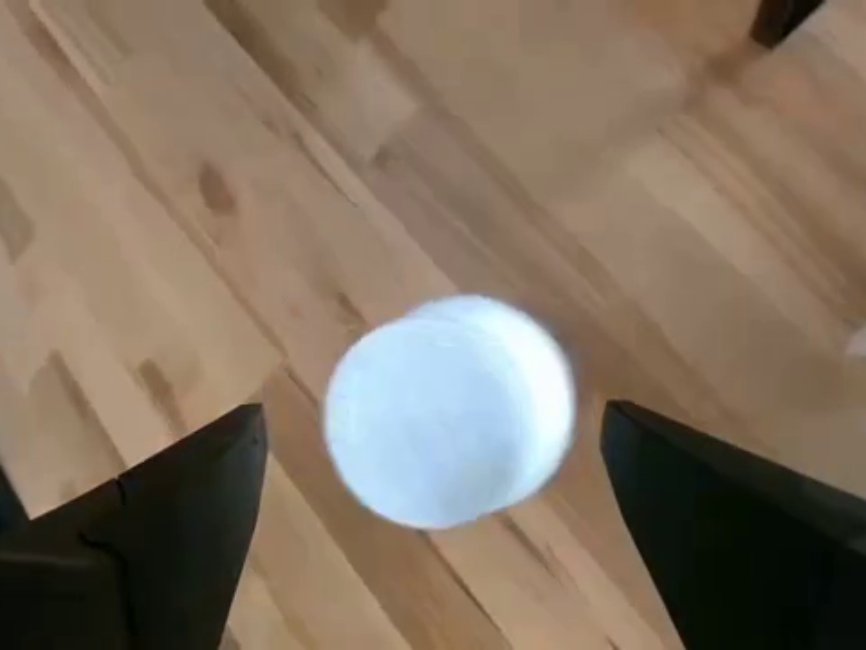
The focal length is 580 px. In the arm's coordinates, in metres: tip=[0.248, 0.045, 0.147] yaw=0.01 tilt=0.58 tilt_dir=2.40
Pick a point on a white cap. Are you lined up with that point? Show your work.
White cap: pixel (450, 405)
Going straight down, the gripper lands at: (480, 411)
Error right in the picture ≈ -0.007 m
Error up in the picture ≈ 0.001 m
Picture right, in the arm's axes = (cos(yaw), sin(yaw)) = (cos(0.01), sin(0.01)) = (1.000, 0.010)
Picture up, in the arm's axes = (-sin(yaw), cos(yaw)) = (-0.010, 1.000)
Move = error right * picture right + error up * picture up = -0.007 * (1.000, 0.010) + 0.001 * (-0.010, 1.000) = (-0.007, 0.001) m
Goal = tip + move = (0.248, 0.045) + (-0.007, 0.001) = (0.241, 0.046) m
Distance to move = sqrt((-0.007)^2 + 0.001^2) = 0.007 m
Lined up (within 0.02 m)? 0.007 < 0.02, so yes
